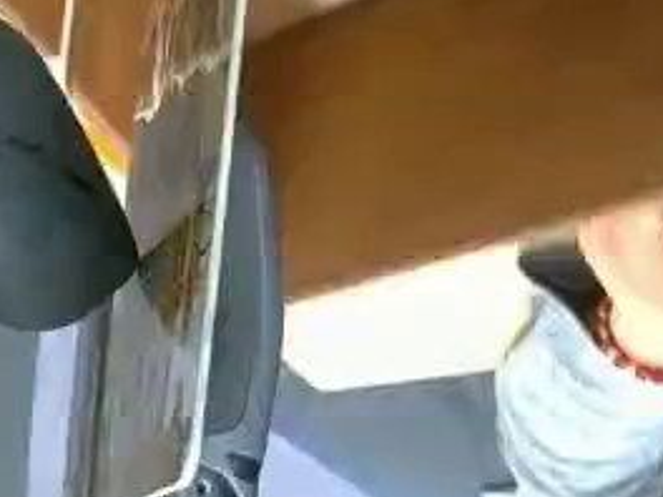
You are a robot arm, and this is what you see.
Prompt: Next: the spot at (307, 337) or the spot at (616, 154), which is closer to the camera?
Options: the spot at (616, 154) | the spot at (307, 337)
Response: the spot at (616, 154)

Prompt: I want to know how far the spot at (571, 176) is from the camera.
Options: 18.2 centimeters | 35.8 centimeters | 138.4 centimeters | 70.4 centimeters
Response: 18.2 centimeters

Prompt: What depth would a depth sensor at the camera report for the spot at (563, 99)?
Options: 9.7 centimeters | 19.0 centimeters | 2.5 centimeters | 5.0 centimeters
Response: 19.0 centimeters

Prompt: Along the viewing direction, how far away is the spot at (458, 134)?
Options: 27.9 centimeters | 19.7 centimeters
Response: 19.7 centimeters

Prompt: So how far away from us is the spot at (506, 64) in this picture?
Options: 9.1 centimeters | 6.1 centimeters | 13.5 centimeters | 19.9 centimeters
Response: 19.9 centimeters

